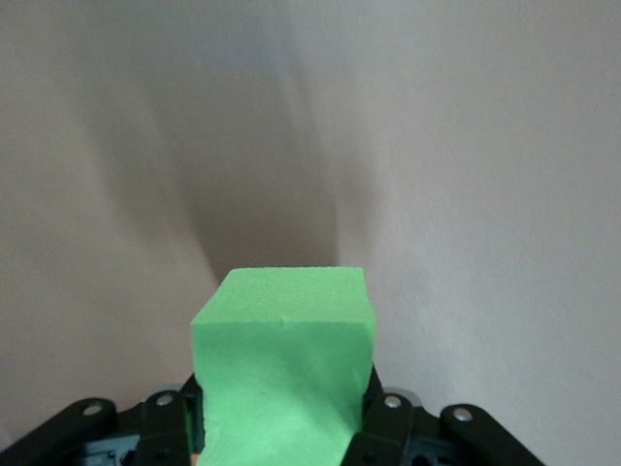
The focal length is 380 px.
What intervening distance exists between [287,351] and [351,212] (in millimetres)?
100

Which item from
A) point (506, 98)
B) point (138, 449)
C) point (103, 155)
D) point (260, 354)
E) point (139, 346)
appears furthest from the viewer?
point (139, 346)

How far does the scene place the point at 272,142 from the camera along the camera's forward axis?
7.61 inches

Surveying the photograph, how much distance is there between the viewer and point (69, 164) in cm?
20.4

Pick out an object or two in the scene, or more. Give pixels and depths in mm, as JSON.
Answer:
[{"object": "green block", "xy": [283, 340], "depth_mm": 117}]

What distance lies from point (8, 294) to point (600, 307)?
1.131ft

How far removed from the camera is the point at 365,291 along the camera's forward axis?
0.460 feet

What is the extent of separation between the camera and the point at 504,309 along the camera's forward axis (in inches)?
8.24

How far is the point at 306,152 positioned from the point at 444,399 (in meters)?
0.17

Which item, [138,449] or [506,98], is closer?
[138,449]

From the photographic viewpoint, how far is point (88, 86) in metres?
0.19

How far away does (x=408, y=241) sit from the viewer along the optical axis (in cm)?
20.2

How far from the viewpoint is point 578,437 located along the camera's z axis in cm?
22.8

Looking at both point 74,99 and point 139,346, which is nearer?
point 74,99

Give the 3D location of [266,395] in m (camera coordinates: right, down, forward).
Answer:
(-0.015, 0.051, 0.121)

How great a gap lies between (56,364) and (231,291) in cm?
17.6

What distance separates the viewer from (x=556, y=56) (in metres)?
0.17

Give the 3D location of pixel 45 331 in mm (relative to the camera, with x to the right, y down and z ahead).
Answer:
(-168, 59, 233)
